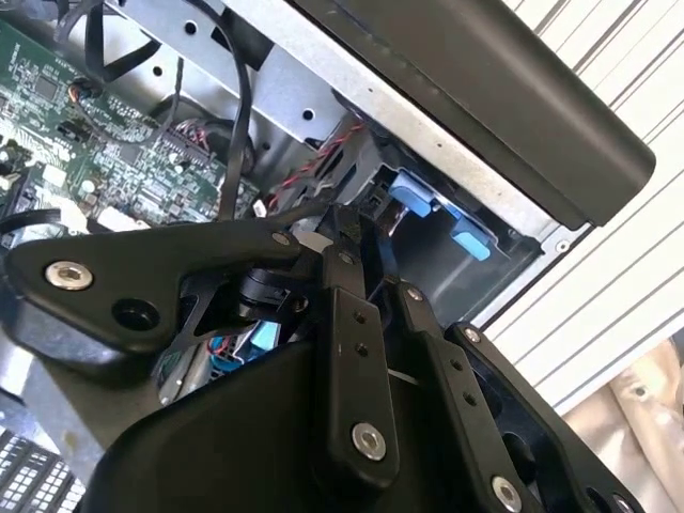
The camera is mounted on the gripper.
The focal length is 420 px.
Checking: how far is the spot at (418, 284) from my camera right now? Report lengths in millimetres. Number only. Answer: 229
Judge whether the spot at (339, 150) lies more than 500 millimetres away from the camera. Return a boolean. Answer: false
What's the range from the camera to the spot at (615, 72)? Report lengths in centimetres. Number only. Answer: 29
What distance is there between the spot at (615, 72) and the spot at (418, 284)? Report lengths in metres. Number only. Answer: 0.21
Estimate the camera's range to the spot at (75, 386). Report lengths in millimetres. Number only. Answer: 63
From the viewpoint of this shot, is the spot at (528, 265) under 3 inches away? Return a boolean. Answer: false
